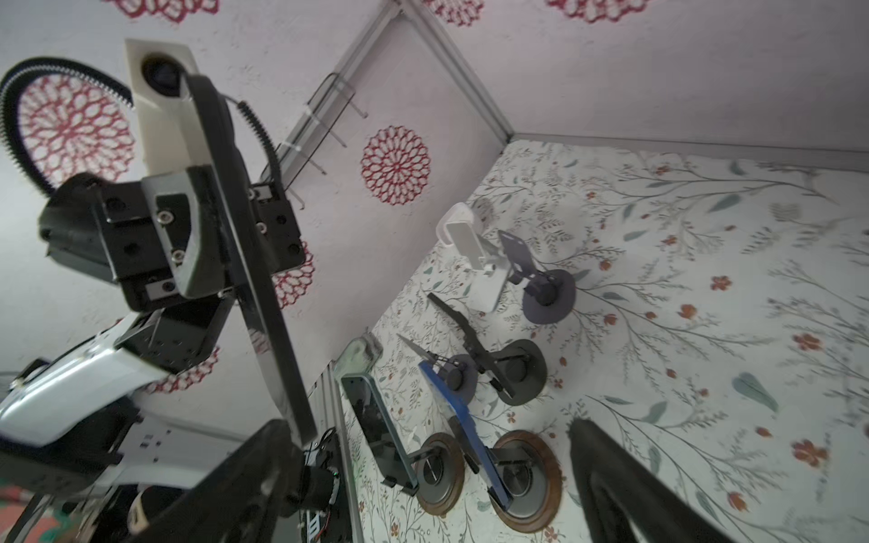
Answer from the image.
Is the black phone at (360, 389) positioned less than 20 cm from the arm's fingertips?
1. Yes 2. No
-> 2
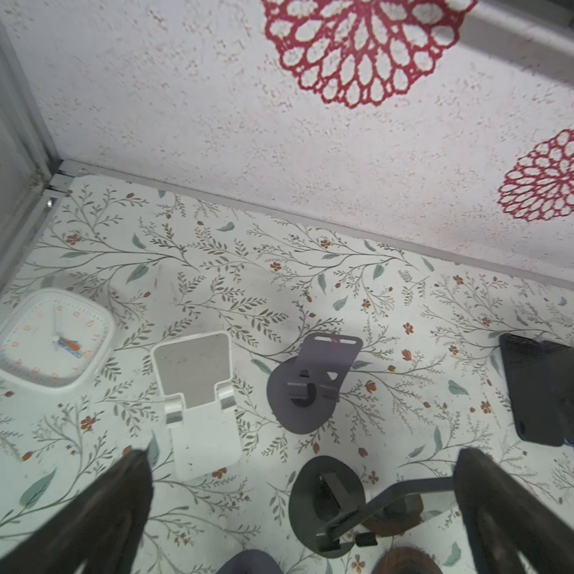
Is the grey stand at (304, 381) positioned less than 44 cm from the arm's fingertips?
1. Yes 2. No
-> 1
